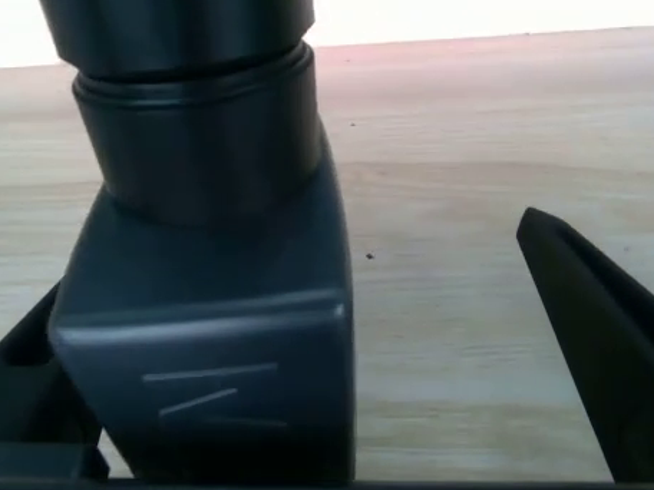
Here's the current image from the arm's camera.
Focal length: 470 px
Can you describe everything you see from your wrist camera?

A dark, bottle-like object with a squarish body and a round black top is close to the camera, between my black gripper fingers. Its front has a few pale line markings. Behind it is a light wood-grain surface with a few small dark specks, and a bright white area beyond its far edge.

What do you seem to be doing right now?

I seem to be picking up or putting down a dark, bottle-like object.

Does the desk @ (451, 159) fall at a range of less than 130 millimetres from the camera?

no

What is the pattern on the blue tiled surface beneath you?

It isn't blue tile; it's light wood grain.

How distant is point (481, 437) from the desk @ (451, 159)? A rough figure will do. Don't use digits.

one hundred seventy-three millimetres

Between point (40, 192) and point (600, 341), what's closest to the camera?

point (600, 341)

